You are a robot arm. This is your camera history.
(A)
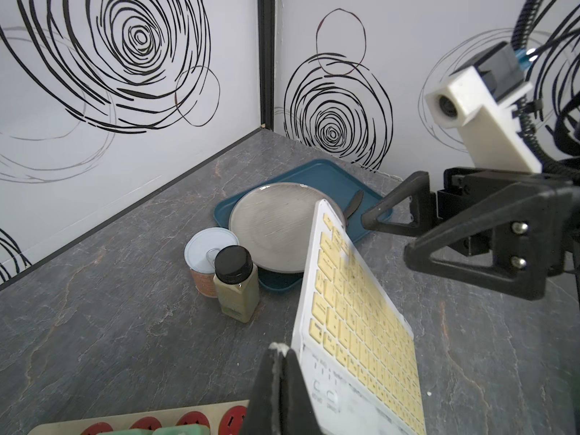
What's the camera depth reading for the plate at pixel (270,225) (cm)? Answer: roughly 43.9 centimetres
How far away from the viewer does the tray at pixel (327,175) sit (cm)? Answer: roughly 56.0 centimetres
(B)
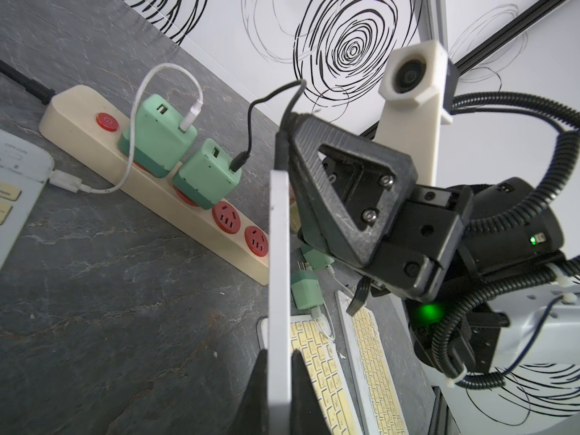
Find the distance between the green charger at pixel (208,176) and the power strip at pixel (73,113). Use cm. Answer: roughly 10.2 centimetres
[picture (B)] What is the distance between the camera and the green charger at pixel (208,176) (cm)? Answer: roughly 19.9 centimetres
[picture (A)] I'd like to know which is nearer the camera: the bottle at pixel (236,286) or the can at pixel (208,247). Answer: the bottle
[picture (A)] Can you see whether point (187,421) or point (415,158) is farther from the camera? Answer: point (415,158)
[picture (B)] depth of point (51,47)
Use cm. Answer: roughly 21.6 centimetres
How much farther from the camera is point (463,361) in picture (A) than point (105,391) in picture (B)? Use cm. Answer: 18.0 centimetres
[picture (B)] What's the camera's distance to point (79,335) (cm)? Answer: roughly 14.0 centimetres
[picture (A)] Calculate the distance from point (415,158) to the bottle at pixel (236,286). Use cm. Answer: roughly 50.7 centimetres
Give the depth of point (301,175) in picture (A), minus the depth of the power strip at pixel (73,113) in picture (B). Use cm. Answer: 38.7 centimetres
